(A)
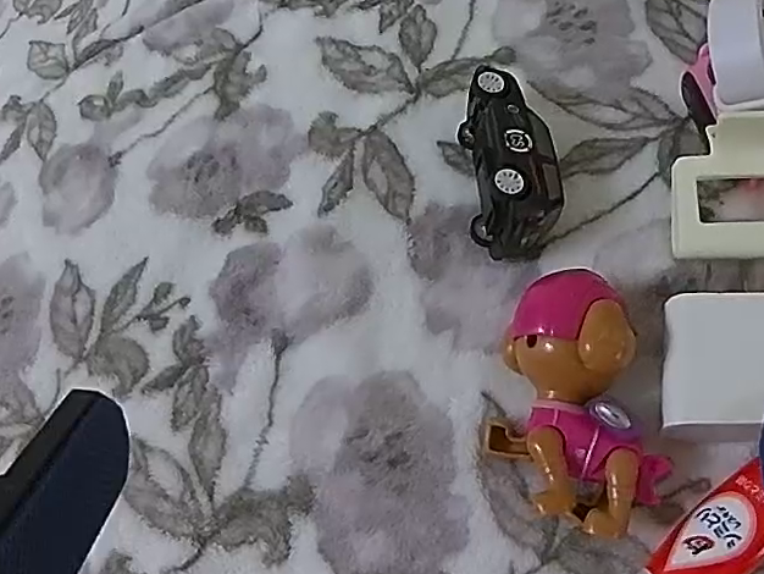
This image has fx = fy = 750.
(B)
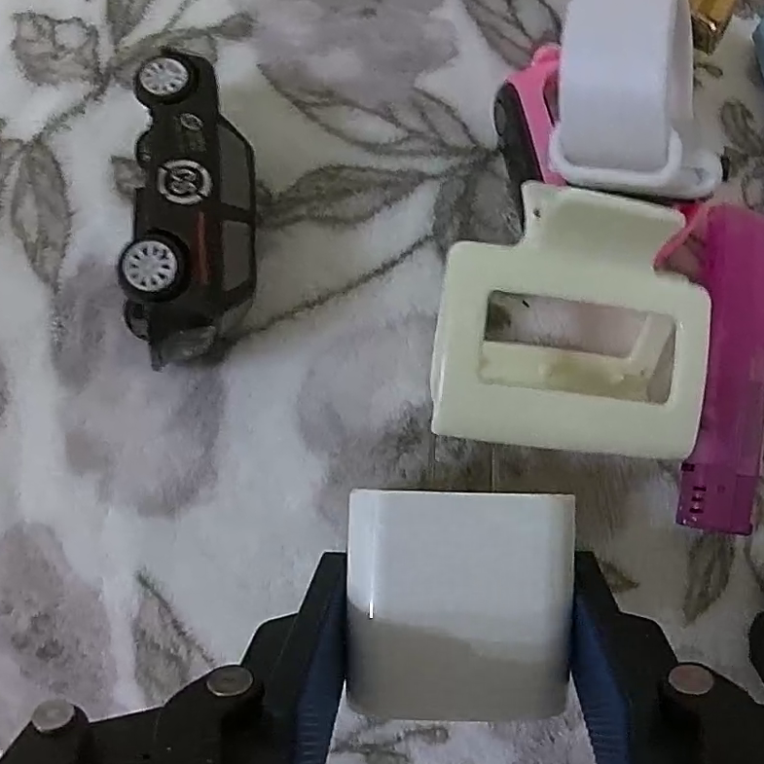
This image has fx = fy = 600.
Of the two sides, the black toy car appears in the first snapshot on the right.
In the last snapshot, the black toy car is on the left.
